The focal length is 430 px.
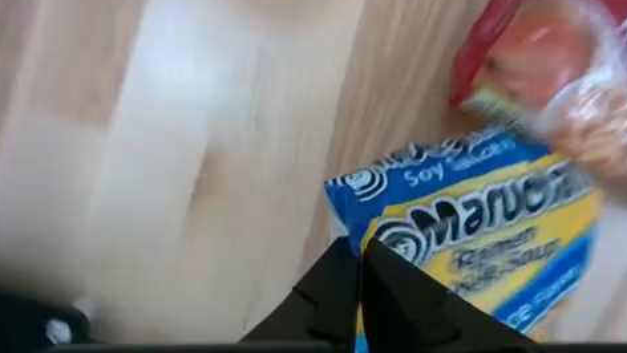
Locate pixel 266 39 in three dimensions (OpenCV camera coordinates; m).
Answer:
(-0.022, -0.064, 0.202)

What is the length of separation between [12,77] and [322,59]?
138 millimetres

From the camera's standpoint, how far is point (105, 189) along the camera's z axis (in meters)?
0.199

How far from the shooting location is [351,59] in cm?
20.8

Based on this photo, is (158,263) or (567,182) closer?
(567,182)

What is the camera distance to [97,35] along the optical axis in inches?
7.58

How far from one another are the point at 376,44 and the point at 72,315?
0.189 meters

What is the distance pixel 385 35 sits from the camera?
8.26 inches

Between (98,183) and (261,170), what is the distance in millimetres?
75

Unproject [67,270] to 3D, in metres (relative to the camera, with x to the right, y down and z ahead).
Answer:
(-0.116, 0.044, 0.201)

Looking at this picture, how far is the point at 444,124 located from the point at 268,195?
0.311ft

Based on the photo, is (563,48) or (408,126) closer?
(563,48)

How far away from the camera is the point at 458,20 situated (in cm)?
21.4

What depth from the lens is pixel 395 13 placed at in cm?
20.9

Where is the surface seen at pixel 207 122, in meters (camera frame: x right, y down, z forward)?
(-0.049, -0.025, 0.202)

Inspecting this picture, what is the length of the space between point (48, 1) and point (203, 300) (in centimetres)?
15.2

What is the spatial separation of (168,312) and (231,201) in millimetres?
63

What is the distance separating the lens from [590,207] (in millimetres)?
174

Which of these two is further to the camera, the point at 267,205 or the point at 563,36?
the point at 267,205

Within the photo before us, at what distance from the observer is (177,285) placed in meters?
0.208

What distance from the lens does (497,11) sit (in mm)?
187
